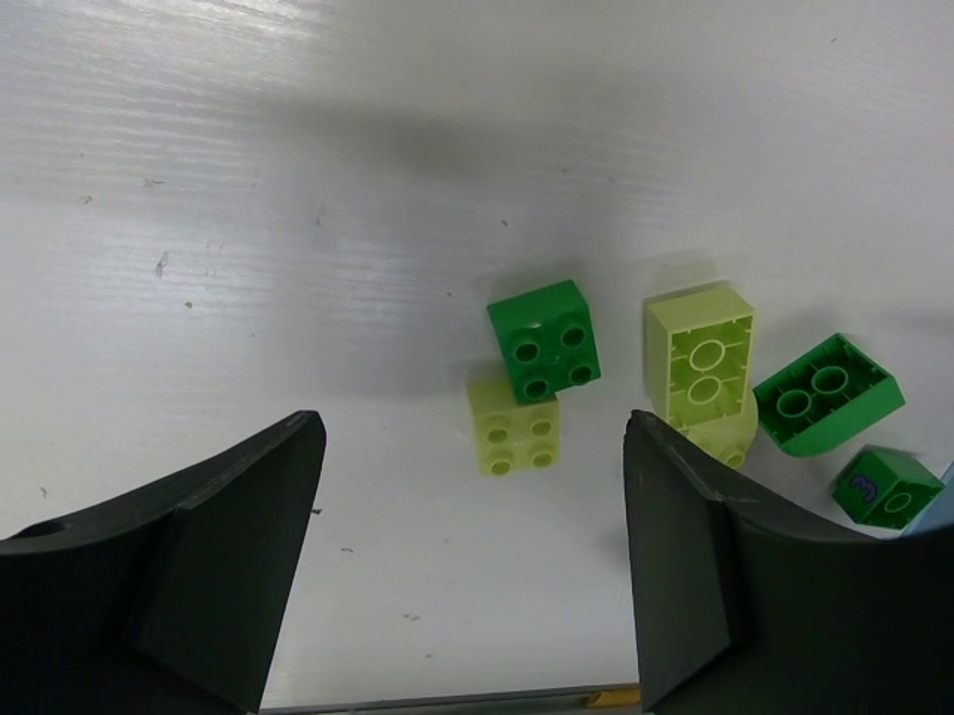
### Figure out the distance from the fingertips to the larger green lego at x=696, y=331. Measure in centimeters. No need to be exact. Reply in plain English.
The distance separating the larger green lego at x=696, y=331 from the fingertips is 10 cm.

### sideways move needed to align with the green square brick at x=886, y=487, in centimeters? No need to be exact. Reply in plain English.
To line the gripper up with the green square brick at x=886, y=487, it needs to move 19 cm right.

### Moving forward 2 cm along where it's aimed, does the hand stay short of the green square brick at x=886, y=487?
yep

